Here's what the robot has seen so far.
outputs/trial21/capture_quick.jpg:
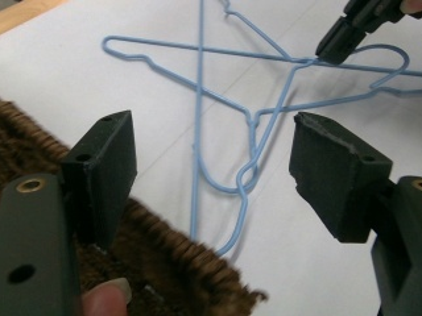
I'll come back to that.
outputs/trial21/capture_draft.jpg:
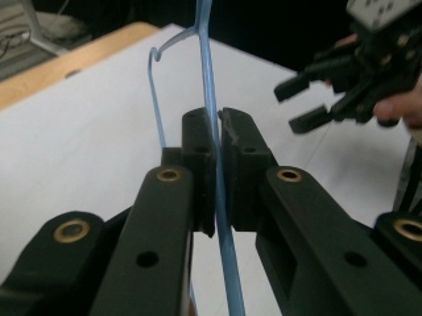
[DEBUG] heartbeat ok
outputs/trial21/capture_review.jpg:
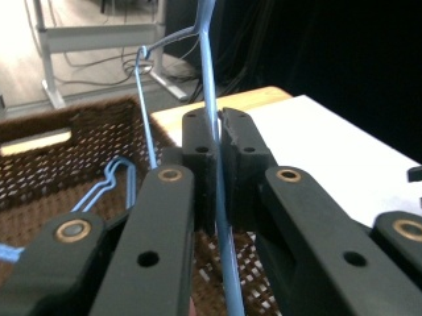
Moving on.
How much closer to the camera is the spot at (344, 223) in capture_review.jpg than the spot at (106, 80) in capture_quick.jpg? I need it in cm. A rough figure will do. 25 cm
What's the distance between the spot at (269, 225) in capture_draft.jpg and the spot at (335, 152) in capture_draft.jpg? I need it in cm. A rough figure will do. about 37 cm
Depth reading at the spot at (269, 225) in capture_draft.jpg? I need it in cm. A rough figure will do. about 8 cm
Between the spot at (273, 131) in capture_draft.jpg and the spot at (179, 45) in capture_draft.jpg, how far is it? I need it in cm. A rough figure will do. about 29 cm
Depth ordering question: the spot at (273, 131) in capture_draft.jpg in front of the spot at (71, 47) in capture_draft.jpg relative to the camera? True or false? true
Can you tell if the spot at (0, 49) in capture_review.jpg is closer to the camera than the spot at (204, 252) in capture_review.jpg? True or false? false
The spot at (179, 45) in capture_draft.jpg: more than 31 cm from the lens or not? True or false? true
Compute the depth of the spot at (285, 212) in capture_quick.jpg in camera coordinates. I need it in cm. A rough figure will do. about 24 cm
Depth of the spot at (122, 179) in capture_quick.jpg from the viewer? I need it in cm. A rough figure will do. about 10 cm
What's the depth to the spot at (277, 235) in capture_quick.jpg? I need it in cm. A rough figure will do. about 22 cm
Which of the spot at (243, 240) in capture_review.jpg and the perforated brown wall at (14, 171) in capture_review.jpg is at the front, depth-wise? the spot at (243, 240) in capture_review.jpg
